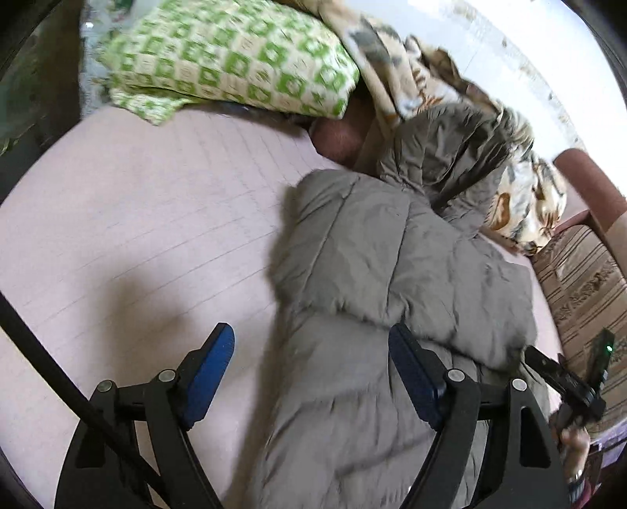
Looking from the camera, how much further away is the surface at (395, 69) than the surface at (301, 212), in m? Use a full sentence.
In this image, the surface at (395, 69) is behind the surface at (301, 212) by roughly 0.042 metres.

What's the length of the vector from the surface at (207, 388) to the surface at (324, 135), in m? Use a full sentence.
Going straight from the surface at (207, 388) to the surface at (324, 135) covers 0.487 metres.

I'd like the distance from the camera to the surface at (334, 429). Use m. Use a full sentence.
From the lens, the surface at (334, 429) is about 0.147 metres away.

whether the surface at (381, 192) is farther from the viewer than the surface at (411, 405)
yep

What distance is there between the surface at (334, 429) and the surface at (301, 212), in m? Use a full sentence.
The straight-line distance between the surface at (334, 429) and the surface at (301, 212) is 0.214 metres.

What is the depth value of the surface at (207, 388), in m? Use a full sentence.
The surface at (207, 388) is at a depth of 0.075 metres.

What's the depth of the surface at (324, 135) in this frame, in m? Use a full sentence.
In this image, the depth of the surface at (324, 135) is roughly 0.448 metres.

